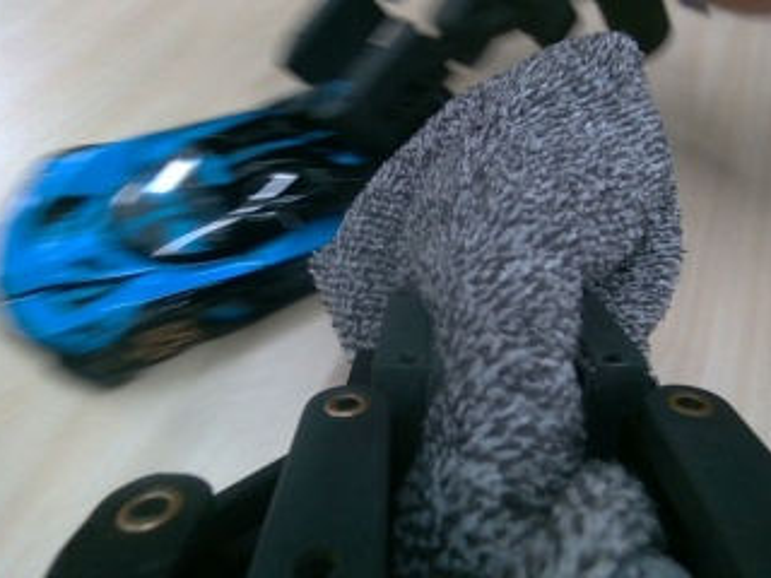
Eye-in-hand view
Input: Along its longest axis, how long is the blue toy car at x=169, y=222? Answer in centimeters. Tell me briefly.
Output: Around 10.3 cm, longest side.
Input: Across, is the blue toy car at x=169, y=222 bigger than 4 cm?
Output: yep
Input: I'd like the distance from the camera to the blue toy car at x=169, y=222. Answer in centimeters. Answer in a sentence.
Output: The camera is 14.7 cm from the blue toy car at x=169, y=222.
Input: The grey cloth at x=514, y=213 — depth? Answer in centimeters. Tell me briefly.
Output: Depth: 8.0 cm.
